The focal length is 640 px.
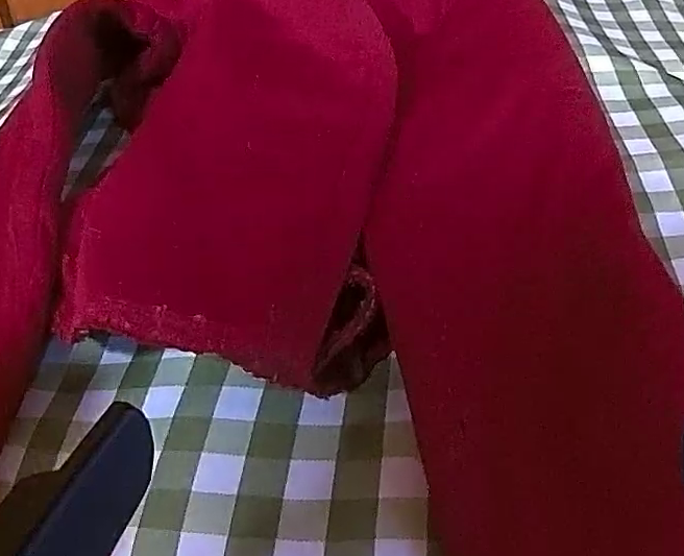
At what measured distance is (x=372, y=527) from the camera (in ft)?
0.603

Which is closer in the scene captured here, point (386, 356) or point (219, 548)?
point (219, 548)

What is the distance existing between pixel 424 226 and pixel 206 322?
0.097 metres

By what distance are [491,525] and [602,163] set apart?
17.5cm

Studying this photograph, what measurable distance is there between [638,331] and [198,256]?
0.514 ft

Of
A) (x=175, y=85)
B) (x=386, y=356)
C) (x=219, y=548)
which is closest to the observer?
(x=219, y=548)

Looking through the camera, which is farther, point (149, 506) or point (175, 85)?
point (175, 85)

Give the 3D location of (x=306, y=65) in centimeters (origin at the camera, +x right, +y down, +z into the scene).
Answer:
(-1.9, -10.5, 30.5)

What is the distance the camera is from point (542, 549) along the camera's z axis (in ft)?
0.530

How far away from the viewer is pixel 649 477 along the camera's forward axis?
169 mm

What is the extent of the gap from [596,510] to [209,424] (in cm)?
13.1

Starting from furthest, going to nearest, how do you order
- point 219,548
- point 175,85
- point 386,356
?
1. point 175,85
2. point 386,356
3. point 219,548

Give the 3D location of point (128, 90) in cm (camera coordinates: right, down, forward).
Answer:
(-12.9, -10.9, 35.5)

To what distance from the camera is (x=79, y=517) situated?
84 mm

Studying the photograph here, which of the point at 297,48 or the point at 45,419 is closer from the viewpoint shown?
the point at 45,419

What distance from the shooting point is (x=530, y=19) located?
1.174 feet

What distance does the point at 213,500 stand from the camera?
195 mm

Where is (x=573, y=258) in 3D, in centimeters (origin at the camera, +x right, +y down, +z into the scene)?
(8.9, -0.7, 23.4)

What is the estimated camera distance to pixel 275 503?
0.635 feet

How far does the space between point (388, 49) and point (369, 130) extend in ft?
0.172

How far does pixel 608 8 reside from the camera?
422 mm

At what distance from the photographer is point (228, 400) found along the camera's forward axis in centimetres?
22.6

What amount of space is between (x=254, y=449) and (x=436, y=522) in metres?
0.066
